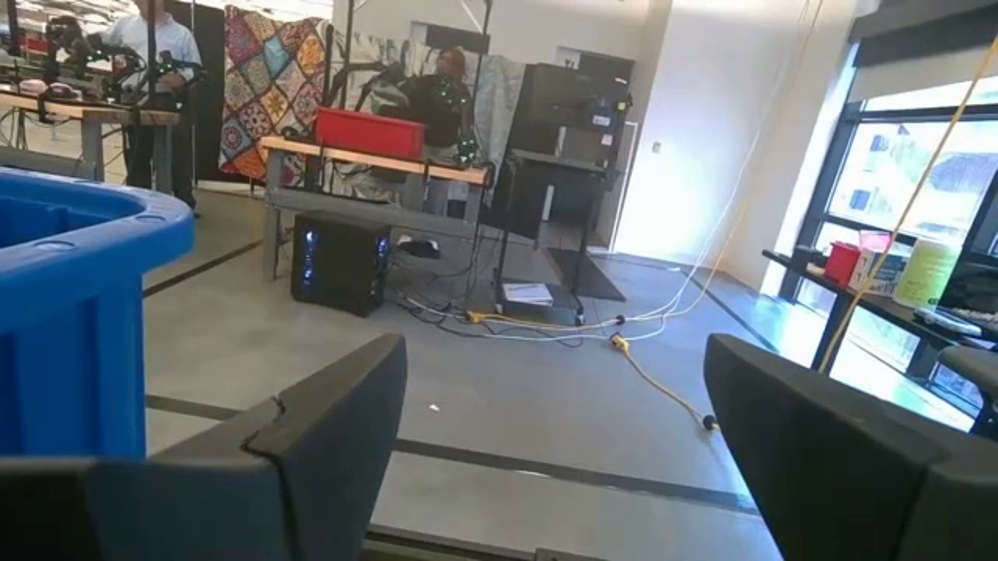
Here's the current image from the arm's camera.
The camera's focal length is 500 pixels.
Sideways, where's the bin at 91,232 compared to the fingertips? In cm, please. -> 14.6 cm to the left.
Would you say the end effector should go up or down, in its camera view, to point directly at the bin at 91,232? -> Up.
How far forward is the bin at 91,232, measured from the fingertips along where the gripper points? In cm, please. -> 6.4 cm.
